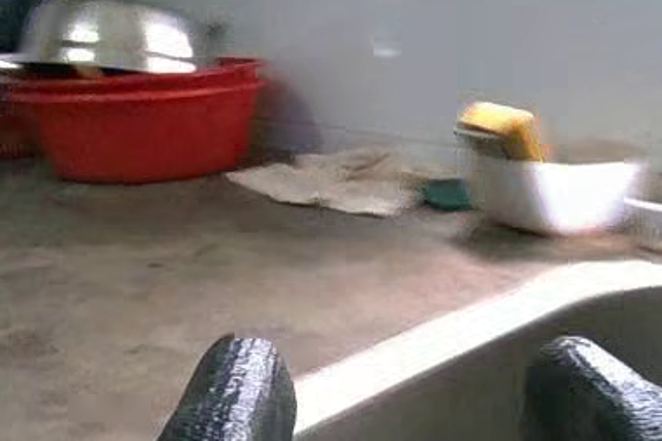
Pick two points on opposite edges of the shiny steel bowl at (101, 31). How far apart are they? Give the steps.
Real span ≈ 17.2 cm
Endpoints: (26, 25), (205, 40)
Apparent span = sqrt((205 - 26)^2 + (40 - 25)^2) = 180 px
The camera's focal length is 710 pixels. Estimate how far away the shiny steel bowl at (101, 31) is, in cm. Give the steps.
Depth = focal length * real span / apparent span = 710 * 17.2 / 180 = 67.8 cm
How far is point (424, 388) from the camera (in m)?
0.322
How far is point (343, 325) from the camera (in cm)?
36.2
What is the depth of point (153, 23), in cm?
69.1
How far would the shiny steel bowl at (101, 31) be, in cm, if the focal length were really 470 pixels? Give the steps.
Depth = focal length * real span / apparent span = 470 * 17.2 / 180 = 44.9 cm
